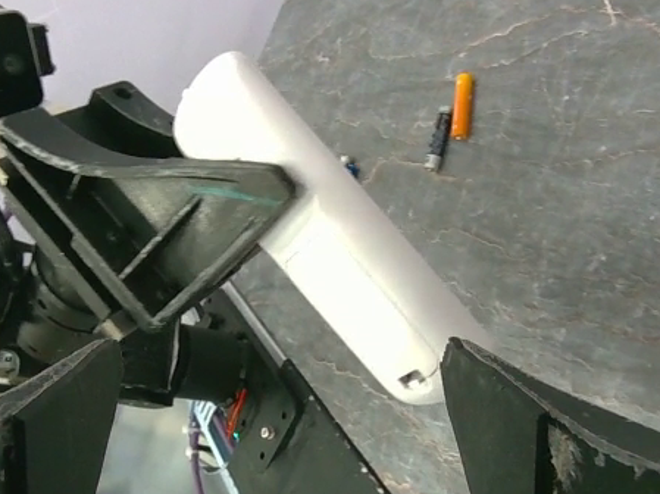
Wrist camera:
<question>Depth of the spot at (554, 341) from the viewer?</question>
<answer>About 29.5 centimeters</answer>
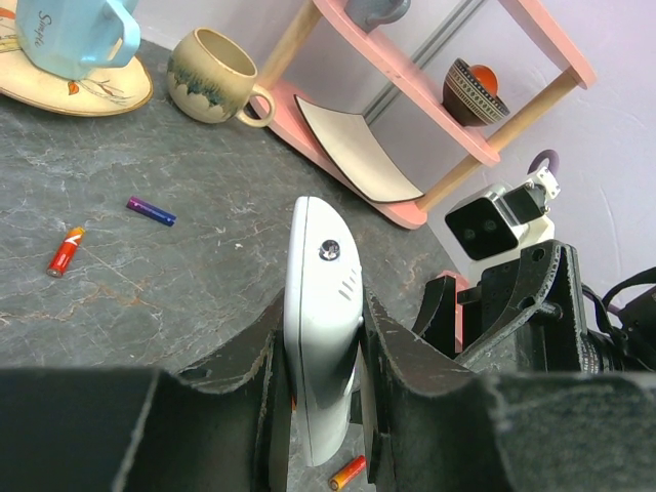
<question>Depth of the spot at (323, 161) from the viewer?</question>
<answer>About 62.8 centimeters</answer>
